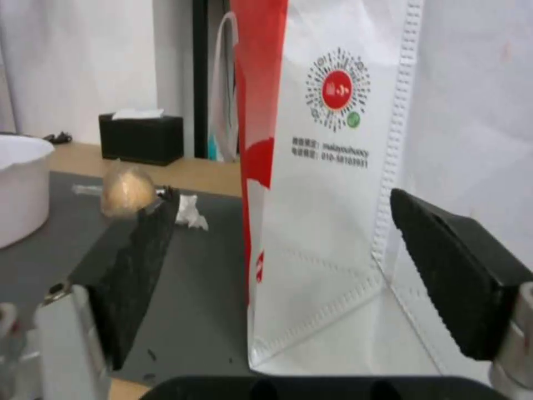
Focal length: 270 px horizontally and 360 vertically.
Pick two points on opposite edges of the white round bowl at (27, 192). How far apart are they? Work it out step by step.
Real span ≈ 16.2 cm
Opposite edges: (27, 136), (27, 235)
Apparent span = 235 - 136 = 99 px
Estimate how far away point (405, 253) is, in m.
0.191
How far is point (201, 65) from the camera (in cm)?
96.0
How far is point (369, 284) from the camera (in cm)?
20.1
